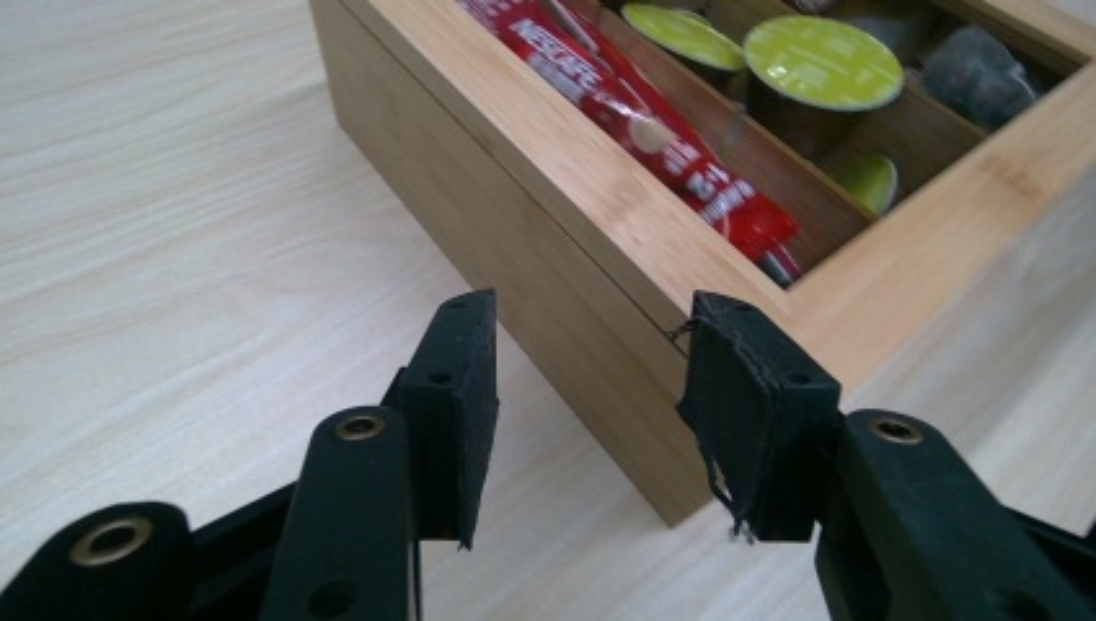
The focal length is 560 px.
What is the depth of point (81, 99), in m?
0.256
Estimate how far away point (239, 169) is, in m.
0.243
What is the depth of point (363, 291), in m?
0.216
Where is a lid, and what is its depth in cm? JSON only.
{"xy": [820, 60], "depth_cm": 19.0}
